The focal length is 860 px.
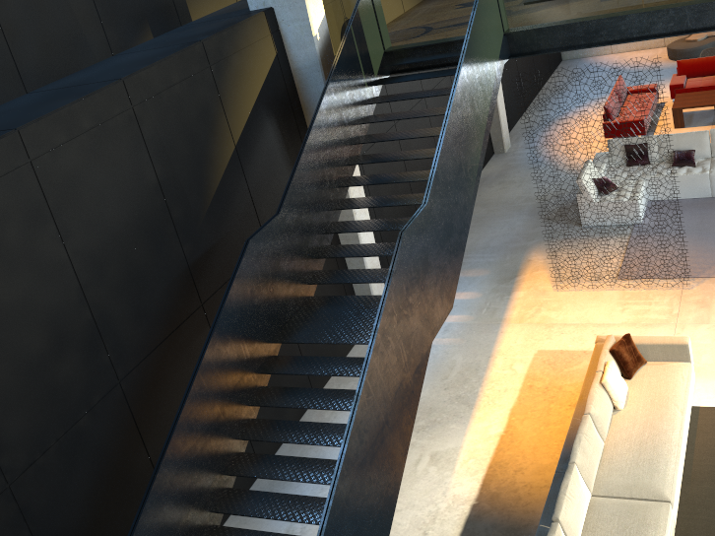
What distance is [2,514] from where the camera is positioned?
735 centimetres

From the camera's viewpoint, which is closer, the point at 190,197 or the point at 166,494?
the point at 166,494

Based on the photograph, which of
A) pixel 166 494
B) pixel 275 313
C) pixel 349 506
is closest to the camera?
pixel 349 506

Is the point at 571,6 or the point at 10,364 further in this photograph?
the point at 571,6

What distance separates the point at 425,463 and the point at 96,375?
375 cm

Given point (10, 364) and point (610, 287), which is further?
point (610, 287)

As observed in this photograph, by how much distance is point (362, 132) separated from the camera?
36.2ft

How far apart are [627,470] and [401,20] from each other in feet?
27.0

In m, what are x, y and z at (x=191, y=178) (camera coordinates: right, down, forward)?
(-1.80, -0.97, 9.41)

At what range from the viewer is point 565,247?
1353 centimetres

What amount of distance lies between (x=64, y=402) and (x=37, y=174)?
2.01 meters

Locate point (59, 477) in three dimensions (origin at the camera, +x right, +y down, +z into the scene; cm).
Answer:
(-257, 179, 786)

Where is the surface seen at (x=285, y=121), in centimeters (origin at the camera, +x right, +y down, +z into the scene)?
(-93, -188, 1104)

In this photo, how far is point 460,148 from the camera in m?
9.34

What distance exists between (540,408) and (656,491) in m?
2.26

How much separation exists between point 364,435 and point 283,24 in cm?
588

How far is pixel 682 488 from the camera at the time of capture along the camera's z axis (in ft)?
27.9

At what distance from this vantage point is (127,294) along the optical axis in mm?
8572

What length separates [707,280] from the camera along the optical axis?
11.6 meters

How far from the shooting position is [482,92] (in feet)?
32.9

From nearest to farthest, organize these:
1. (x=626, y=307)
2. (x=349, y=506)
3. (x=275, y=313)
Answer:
(x=349, y=506)
(x=275, y=313)
(x=626, y=307)

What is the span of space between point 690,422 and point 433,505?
286 cm

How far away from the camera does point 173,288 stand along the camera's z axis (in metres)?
9.16
